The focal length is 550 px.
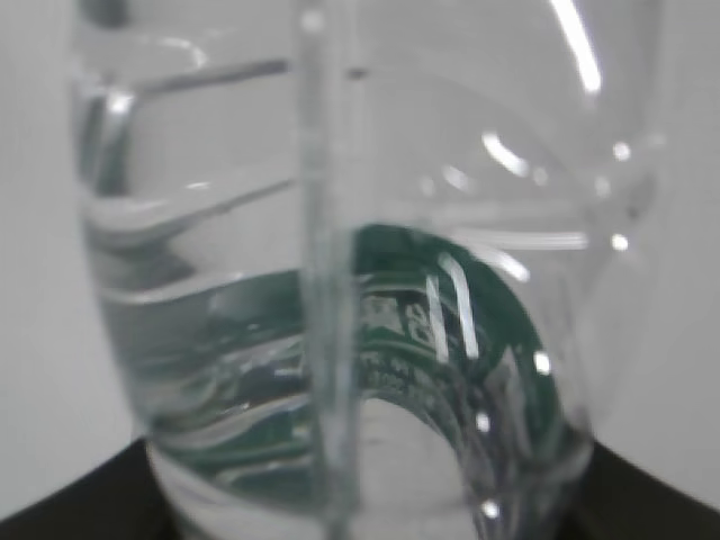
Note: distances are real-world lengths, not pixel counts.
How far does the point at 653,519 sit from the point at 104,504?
2.44 inches

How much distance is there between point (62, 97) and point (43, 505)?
0.301 m

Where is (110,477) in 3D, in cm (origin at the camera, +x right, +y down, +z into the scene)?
(-3.2, 2.9, 7.1)

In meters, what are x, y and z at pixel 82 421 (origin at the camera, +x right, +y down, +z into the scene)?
(-0.165, 0.101, 0.328)

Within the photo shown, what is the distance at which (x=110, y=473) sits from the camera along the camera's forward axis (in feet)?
0.238

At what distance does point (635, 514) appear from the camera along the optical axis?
0.062m

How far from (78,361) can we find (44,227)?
3.26 inches

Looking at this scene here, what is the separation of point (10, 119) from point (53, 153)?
0.037 metres

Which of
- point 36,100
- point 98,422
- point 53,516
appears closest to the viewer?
point 53,516

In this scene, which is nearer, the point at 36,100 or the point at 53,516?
the point at 53,516

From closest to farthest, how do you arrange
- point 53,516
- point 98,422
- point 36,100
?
point 53,516 < point 36,100 < point 98,422

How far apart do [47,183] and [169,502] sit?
28.0 cm

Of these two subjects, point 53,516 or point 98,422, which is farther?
point 98,422

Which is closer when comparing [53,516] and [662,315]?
[53,516]

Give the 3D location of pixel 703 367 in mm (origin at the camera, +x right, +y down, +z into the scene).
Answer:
(193, 67, 316)

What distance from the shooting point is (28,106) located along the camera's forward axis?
28.1 cm

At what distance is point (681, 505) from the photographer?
6.4 cm

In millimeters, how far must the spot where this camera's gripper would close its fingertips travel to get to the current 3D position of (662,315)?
258

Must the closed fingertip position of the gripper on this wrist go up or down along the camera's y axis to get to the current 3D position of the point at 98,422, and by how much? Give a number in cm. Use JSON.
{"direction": "down", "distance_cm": 8.2}

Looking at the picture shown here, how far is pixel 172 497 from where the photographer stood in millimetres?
68

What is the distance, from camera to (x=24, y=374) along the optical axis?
0.274m

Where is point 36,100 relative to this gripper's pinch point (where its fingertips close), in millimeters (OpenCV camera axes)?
(-167, -102, 167)

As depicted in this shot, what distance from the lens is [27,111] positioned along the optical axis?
0.918ft

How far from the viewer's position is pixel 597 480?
0.230ft

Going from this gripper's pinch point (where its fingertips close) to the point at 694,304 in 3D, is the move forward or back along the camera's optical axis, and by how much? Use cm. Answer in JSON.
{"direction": "forward", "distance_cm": 19.6}

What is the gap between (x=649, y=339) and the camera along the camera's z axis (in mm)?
314

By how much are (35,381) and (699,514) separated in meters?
0.303
